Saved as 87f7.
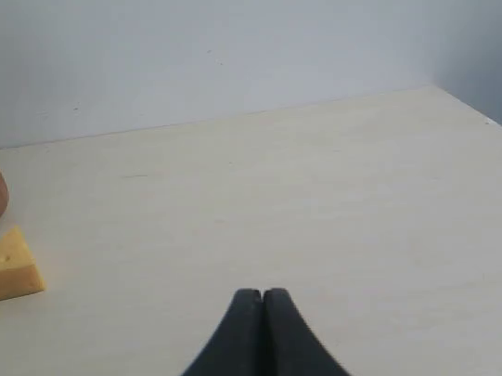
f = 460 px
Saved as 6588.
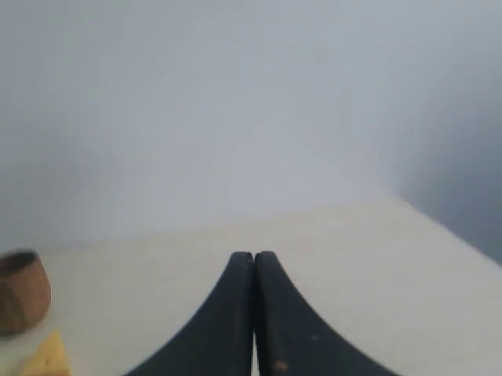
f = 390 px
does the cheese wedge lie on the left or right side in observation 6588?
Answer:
left
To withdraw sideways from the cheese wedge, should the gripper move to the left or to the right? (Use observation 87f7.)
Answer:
right
